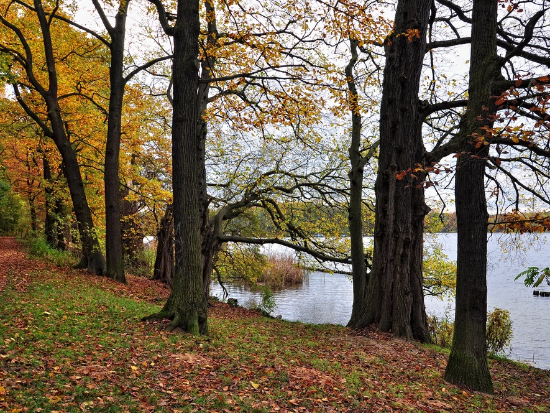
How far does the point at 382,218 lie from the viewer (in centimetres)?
994

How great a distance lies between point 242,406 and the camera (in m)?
4.68

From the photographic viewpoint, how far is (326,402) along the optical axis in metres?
5.07

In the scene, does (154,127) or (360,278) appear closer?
(360,278)

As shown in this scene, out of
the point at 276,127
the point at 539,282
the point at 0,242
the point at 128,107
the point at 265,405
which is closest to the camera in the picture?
the point at 265,405

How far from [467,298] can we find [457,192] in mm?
1634

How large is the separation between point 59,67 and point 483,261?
1601 cm

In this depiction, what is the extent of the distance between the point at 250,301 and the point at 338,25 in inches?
589

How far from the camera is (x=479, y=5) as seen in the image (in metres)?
6.47

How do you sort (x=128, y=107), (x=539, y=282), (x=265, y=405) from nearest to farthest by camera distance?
1. (x=265, y=405)
2. (x=539, y=282)
3. (x=128, y=107)

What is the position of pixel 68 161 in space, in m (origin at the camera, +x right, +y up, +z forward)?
(-6.62, 1.44, 13.59)

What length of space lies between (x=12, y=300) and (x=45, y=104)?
1098cm

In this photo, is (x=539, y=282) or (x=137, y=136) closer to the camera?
(x=539, y=282)

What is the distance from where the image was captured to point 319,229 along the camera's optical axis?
14.6 metres

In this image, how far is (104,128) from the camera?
1709 cm

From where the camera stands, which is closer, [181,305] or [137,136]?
[181,305]

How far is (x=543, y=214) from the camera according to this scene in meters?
7.27

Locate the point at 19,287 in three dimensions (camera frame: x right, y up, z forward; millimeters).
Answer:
(-5867, -1851, 9778)

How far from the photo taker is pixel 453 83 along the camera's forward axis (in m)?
11.3

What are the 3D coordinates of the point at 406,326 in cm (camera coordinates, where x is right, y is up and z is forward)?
(299, -272, 947)

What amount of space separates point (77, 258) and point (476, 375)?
15.3m

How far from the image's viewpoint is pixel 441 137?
9.68 meters

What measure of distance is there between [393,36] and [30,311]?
9251 mm
